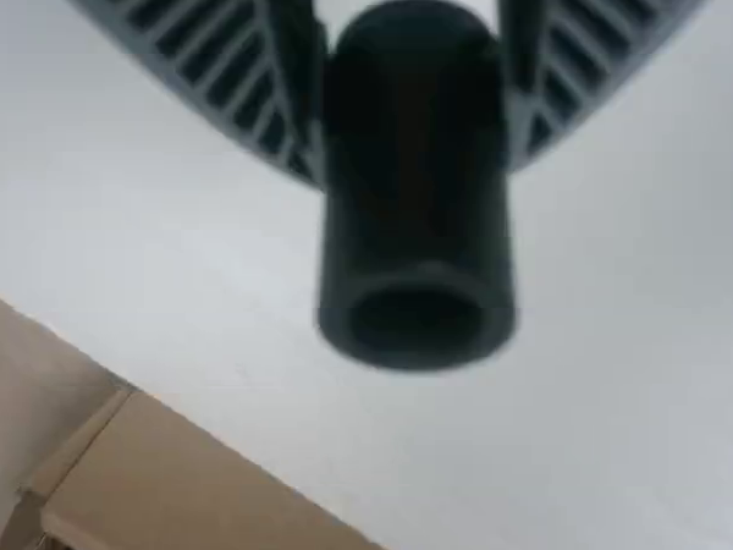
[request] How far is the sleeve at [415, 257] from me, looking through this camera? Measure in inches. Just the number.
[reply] 2.5
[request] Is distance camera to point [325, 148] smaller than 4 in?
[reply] yes
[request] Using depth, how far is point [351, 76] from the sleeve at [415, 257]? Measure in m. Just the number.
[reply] 0.030
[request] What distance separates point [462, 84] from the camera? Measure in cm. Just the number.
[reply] 7.3
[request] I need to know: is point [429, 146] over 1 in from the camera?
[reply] yes
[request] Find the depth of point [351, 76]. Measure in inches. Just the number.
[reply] 3.0
